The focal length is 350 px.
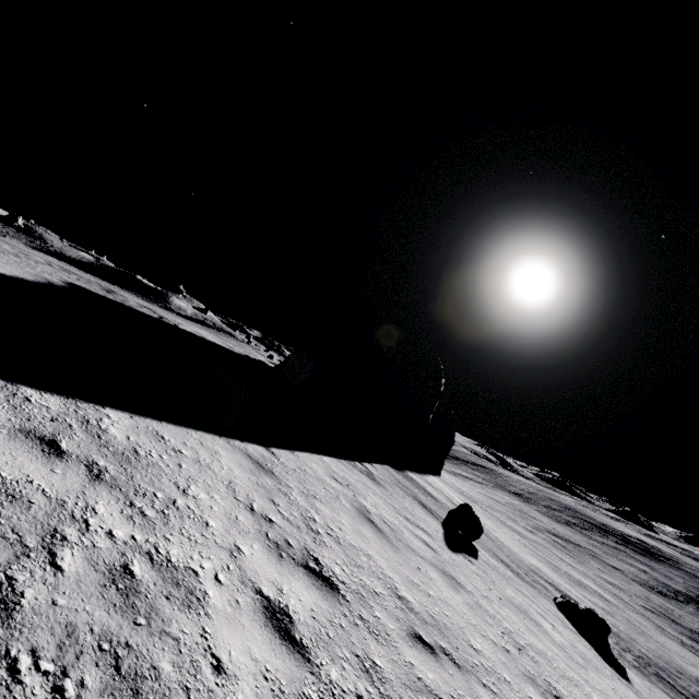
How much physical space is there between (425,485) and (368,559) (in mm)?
14160

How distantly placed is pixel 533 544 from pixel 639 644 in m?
9.56

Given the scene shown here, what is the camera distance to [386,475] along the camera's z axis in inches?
494

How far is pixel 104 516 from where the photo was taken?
2531 mm

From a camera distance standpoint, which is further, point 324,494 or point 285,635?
point 324,494

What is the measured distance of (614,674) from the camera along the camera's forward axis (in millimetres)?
8383

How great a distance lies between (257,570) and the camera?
312 centimetres

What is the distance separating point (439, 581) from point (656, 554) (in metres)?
64.5

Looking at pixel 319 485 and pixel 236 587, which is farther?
pixel 319 485

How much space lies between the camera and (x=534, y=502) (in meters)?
55.5

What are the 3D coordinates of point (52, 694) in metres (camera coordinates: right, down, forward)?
(-1.24, 1.44, 1.46)

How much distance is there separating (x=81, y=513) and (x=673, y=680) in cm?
2129

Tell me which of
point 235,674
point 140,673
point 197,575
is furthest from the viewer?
point 197,575

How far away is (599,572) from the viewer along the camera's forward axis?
28.8 metres

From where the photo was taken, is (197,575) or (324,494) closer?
(197,575)

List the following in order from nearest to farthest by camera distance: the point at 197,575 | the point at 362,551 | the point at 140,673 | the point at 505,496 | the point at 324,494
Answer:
the point at 140,673, the point at 197,575, the point at 362,551, the point at 324,494, the point at 505,496

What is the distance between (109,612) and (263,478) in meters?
3.26

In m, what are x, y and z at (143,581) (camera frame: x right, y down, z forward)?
(-1.33, 1.50, 2.25)

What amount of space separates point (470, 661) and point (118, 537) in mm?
4212

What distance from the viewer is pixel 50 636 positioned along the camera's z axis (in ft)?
5.40

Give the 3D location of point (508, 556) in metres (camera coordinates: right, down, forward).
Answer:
(6.97, 9.07, 15.32)

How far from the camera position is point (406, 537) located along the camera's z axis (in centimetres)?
714

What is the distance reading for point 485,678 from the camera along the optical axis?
13.1ft
